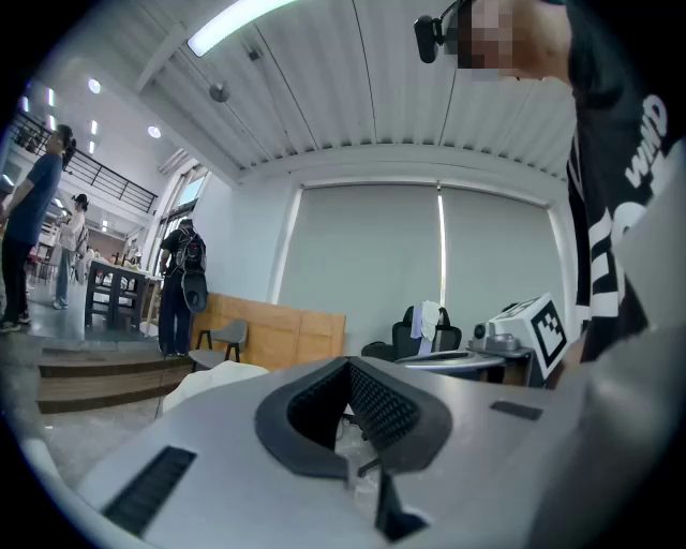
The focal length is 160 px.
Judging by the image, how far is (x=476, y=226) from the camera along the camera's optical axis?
1.448 meters

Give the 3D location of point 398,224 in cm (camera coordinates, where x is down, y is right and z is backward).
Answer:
(-53.5, 56.5, -163.8)

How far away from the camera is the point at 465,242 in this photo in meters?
1.448

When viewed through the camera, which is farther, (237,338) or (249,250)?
(249,250)

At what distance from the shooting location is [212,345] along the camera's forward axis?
147.7cm

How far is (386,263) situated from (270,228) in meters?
1.363

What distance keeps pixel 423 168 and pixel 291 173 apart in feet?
5.461

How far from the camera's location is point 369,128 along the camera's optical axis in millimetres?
1374

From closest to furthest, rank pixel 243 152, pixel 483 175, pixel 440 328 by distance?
1. pixel 440 328
2. pixel 483 175
3. pixel 243 152

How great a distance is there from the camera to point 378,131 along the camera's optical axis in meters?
1.393

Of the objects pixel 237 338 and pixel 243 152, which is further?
pixel 243 152

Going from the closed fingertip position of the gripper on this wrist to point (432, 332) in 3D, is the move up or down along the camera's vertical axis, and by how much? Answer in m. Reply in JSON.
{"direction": "down", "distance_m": 0.365}

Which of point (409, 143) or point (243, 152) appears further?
point (243, 152)

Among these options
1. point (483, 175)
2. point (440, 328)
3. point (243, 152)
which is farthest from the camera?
point (243, 152)

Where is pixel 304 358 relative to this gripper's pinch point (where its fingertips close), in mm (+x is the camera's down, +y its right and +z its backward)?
(698, -367, -1216)

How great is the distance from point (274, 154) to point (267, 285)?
1.782m

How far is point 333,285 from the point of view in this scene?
5.392 ft

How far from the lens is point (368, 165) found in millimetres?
1641

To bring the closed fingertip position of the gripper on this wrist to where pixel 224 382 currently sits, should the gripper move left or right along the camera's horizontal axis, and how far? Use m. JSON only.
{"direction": "left", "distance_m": 0.816}

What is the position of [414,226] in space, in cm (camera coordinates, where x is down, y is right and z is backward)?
(-50.8, 73.1, -159.9)

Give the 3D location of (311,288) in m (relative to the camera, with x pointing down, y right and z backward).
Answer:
(0.153, -0.359, -1.685)

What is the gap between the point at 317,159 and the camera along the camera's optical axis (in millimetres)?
1739

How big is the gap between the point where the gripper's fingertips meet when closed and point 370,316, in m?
1.468

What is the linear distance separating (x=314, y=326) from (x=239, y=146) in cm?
249.2

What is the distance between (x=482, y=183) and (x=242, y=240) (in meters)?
3.008

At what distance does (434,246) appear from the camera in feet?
4.983

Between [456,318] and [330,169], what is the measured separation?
213.9 cm
